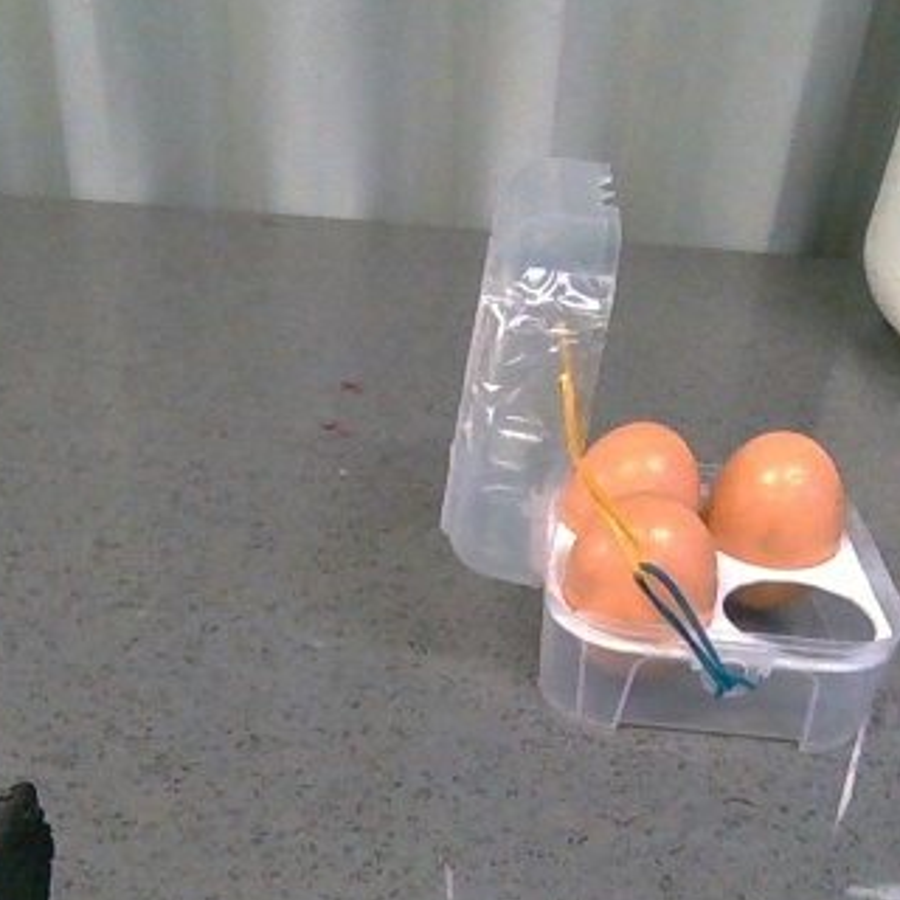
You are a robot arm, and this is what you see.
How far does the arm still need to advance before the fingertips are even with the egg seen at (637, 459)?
The egg seen at (637, 459) is 23.4 centimeters ahead.
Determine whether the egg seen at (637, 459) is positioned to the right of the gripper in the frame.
yes
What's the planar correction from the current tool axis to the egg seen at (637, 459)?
Go 6.1 centimeters right and 6.5 centimeters down.
